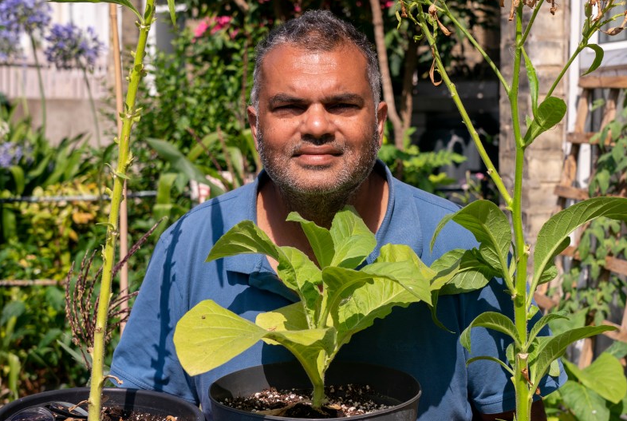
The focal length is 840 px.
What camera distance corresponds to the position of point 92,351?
138 cm

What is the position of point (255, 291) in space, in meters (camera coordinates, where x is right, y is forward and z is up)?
(-0.12, 1.71, -0.16)

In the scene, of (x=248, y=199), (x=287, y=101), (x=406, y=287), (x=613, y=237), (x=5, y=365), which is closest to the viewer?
(x=406, y=287)

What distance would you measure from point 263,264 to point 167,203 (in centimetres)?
180

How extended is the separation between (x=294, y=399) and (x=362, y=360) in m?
0.31

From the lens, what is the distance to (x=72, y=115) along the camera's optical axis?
11.1 metres

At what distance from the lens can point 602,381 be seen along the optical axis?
2.61 meters

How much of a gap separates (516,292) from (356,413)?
11.9 inches

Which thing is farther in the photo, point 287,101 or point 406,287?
point 287,101

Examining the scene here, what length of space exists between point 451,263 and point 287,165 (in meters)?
0.43

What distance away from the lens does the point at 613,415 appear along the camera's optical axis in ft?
9.07

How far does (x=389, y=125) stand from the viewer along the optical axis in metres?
4.98

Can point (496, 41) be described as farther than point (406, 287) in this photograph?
Yes

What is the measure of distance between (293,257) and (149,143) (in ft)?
7.13

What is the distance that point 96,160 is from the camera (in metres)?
5.34

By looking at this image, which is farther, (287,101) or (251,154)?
(251,154)

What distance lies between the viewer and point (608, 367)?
105 inches

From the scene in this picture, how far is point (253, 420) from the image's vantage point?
1132 mm

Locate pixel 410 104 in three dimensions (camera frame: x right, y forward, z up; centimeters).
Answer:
(55, 474, 60)

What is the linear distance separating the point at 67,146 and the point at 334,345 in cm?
442

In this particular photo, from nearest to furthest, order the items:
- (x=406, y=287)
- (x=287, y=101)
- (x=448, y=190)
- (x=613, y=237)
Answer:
(x=406, y=287), (x=287, y=101), (x=613, y=237), (x=448, y=190)

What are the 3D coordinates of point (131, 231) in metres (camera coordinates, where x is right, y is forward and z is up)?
(-0.85, 3.89, -0.10)

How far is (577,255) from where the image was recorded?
10.6 ft
